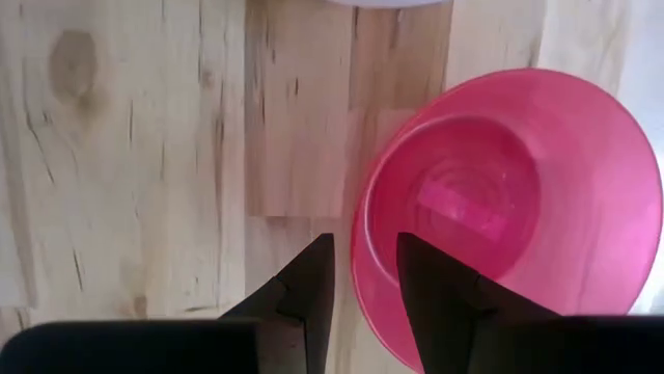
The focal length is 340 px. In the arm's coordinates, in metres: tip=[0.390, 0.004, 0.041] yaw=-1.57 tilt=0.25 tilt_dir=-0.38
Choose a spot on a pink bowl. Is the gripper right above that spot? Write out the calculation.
Pink bowl: at (515, 175)
Where the gripper would land: (351, 215)
Gap right in the image ≈ 0.077 m
Gap up in the image ≈ 0.018 m
Image right, in the arm's axes = (cos(yaw), sin(yaw)) = (cos(-1.57), sin(-1.57)) = (0.001, -1.000)
Image up, in the arm's axes = (-sin(yaw), cos(yaw)) = (1.000, 0.001)
Move = gap right · image right + gap up · image up = 0.077 · (0.001, -1.000) + 0.018 · (1.000, 0.001) = (0.018, -0.077) m
New position = tip + move = (0.390, 0.004) + (0.018, -0.077) = (0.408, -0.073) m
Length of the move = √(0.018² + (-0.077)²) = 0.079 m
Lined up (within 0.02 m)? 0.079 ≥ 0.02, so no
